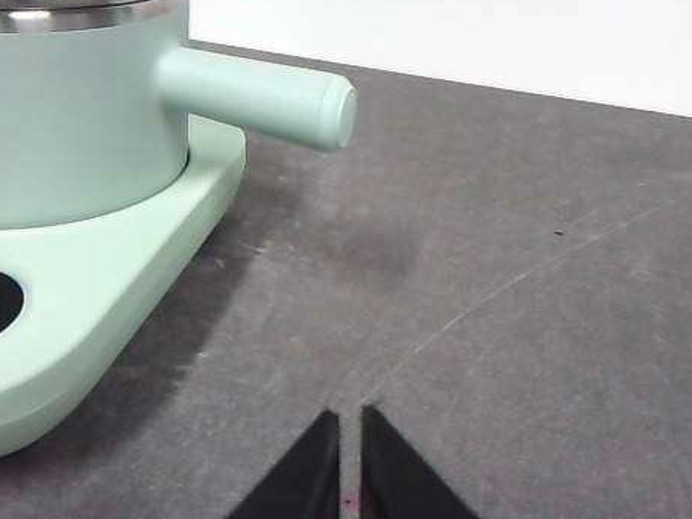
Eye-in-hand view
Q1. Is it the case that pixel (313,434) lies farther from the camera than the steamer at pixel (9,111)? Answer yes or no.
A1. no

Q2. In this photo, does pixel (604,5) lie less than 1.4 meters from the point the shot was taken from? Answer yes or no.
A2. yes

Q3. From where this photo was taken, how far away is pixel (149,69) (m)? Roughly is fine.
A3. roughly 0.28 meters

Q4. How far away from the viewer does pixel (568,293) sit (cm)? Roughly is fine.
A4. roughly 39 centimeters

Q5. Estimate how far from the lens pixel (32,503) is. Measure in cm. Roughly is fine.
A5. roughly 24 centimeters

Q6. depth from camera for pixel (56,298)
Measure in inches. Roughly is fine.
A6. roughly 10 inches

